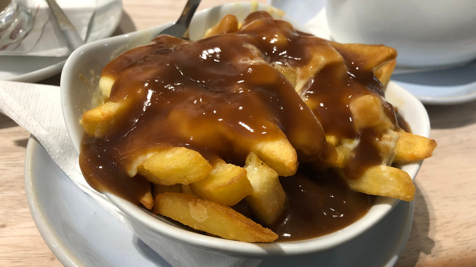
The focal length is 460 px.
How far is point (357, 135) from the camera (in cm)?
20.4
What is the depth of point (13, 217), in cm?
24.6
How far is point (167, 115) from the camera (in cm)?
18.7
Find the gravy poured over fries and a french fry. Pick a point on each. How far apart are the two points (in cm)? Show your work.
Gravy poured over fries: pixel (250, 131), depth ~ 18.1 cm
French fry: pixel (212, 218), depth ~ 17.1 cm
Offset in the image plane ~ 3.5 cm
Depth offset = 18.1 - 17.1 = 1.0 cm
Total distance = sqrt(offset in the image plane**2 + depth offset**2) = sqrt(3.5**2 + 1.0**2) = 3.6 cm
